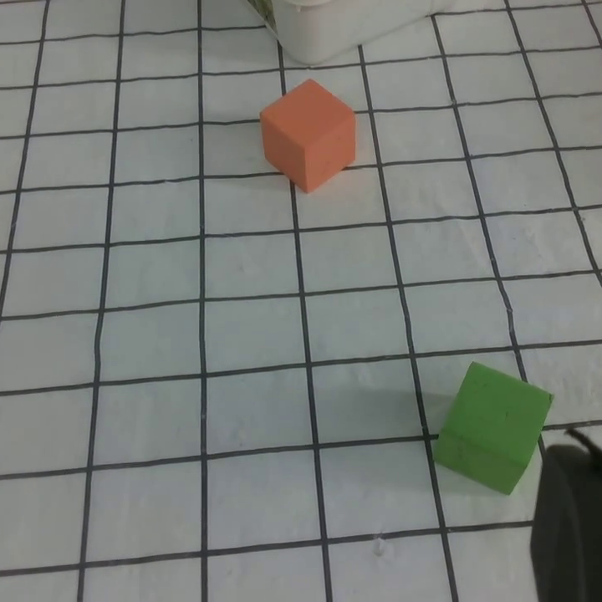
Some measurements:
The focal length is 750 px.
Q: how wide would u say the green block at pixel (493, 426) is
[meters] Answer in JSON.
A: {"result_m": 0.035}
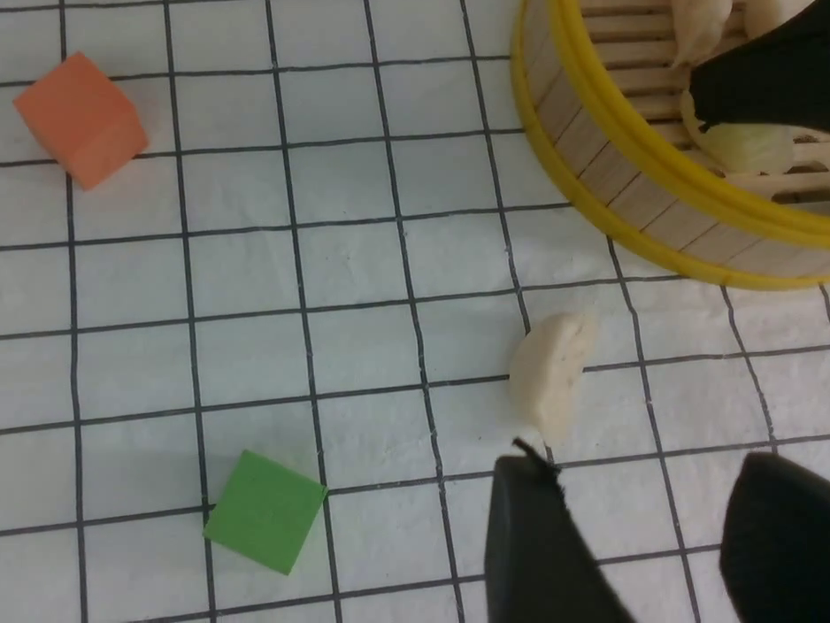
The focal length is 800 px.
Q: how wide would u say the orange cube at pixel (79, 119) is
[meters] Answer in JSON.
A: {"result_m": 0.040}
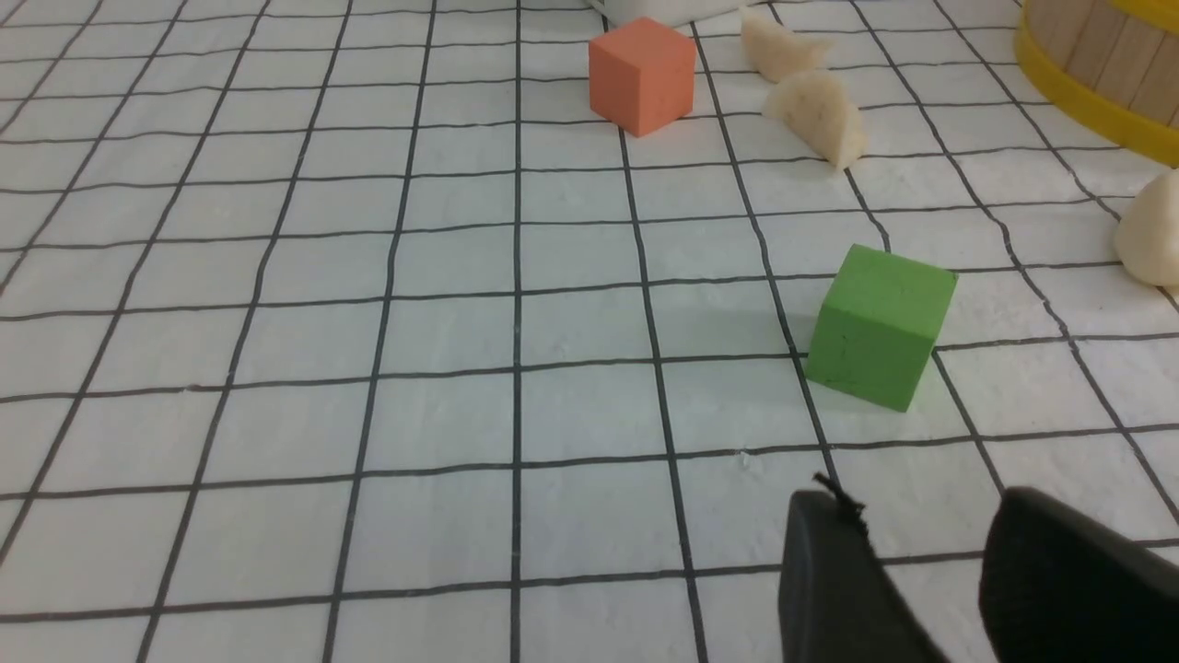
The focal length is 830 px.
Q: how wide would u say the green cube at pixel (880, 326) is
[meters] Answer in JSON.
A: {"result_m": 0.035}
